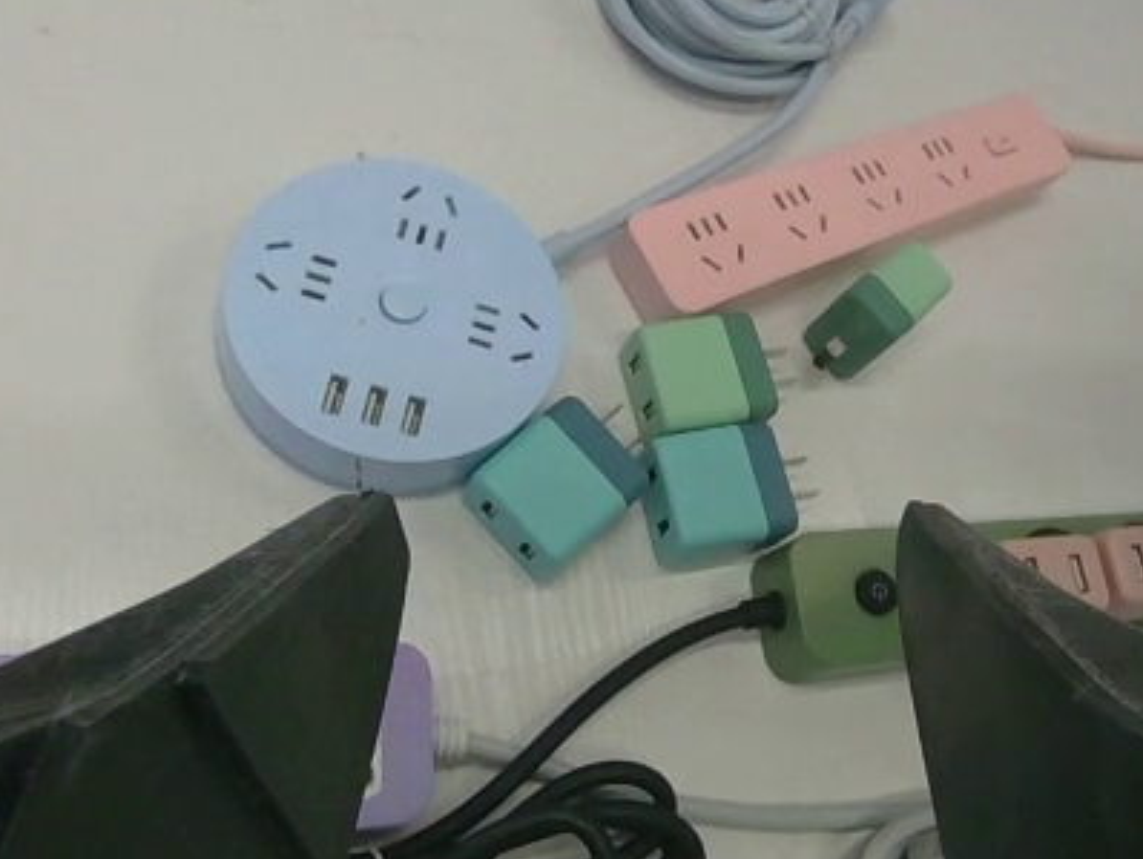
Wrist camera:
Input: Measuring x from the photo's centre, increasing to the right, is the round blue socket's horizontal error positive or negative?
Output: Negative.
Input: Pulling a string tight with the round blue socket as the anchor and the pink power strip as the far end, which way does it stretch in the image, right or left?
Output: Right.
